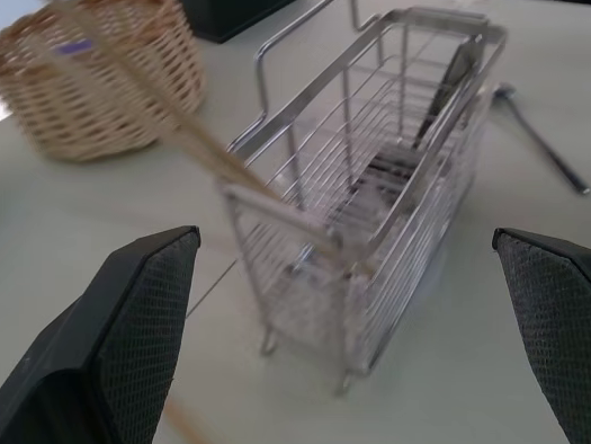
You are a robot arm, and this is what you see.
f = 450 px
Looking at this photo, what's the depth of the point at (173, 232)? In centimeters, please. Digits only.
9.5
Find which of the point at (208, 302) and the point at (133, 314) lies farther from the camera.
point at (208, 302)
From the camera's viewpoint, is the point at (318, 346) closer in than the point at (254, 147)?
no
Give the depth of the point at (75, 314) relative to the camera. In centimeters, please. Digits only.
6.4
